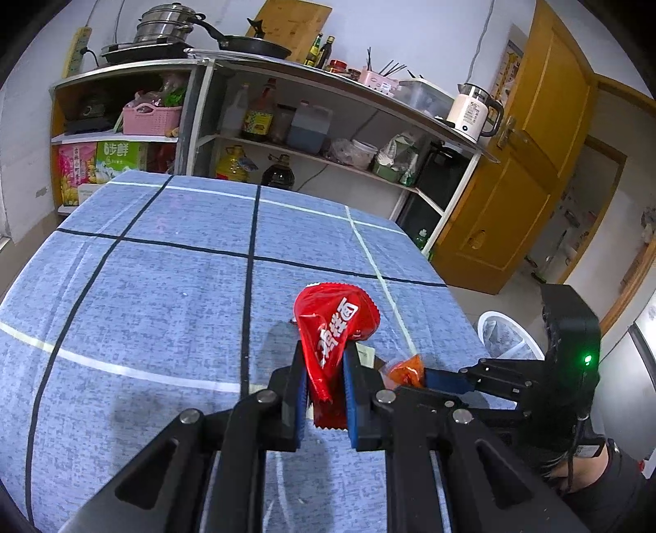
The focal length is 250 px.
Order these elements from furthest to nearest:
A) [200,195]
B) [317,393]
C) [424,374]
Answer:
[200,195]
[424,374]
[317,393]

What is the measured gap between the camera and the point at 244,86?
29.28 inches

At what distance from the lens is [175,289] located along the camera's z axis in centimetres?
20.1

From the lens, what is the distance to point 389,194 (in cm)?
132.4

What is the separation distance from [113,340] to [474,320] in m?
1.404

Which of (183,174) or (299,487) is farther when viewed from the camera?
(183,174)

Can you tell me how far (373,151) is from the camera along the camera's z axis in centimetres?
102.9

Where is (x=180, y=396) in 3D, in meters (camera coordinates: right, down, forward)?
(-0.096, 0.077, 0.136)

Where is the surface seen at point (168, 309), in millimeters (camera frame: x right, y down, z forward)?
(-131, 24, 183)

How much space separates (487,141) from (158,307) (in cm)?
127.5

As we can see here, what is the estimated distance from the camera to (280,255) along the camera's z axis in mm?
294

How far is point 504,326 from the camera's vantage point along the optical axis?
42.3 centimetres

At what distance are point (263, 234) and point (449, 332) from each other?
0.890ft

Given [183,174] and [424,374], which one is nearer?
[424,374]

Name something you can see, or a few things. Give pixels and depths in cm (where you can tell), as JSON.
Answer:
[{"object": "bench", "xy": [164, 287], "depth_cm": 19.7}, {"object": "crumpled red foil snack wrapper", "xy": [334, 327], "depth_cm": 11.6}, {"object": "white mesh bin", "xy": [502, 335]}, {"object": "orange sauce sachet", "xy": [403, 369], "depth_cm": 19.9}]

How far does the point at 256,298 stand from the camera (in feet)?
0.755

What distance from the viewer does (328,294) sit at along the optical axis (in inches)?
5.28

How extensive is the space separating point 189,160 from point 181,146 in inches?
2.54
